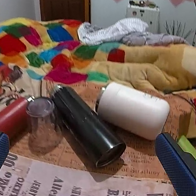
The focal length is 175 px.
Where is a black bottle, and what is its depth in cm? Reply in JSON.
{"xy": [88, 124], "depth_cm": 29.8}
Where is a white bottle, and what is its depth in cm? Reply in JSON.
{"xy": [132, 114], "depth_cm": 30.6}
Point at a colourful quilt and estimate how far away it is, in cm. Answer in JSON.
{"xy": [86, 57], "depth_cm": 83.1}
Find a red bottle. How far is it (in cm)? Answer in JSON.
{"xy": [7, 119], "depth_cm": 32.4}
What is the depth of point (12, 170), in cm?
28.5
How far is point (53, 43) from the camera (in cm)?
100.0
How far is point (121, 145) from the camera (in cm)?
27.5
